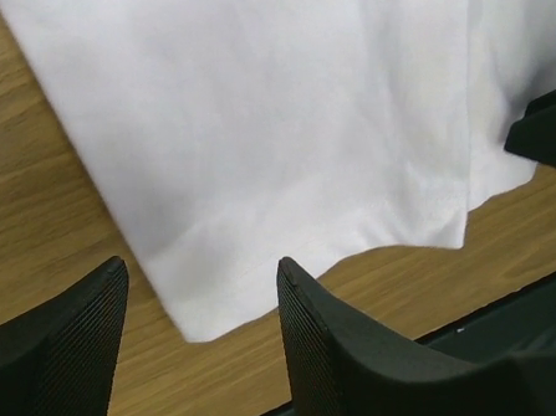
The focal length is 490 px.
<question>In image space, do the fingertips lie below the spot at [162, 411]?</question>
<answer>no</answer>
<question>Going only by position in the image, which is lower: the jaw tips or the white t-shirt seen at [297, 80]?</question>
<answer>the jaw tips</answer>
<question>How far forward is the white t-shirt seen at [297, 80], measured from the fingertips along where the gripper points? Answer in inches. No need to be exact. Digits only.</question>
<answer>2</answer>
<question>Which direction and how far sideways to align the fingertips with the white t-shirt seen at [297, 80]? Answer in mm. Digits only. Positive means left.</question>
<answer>-33</answer>
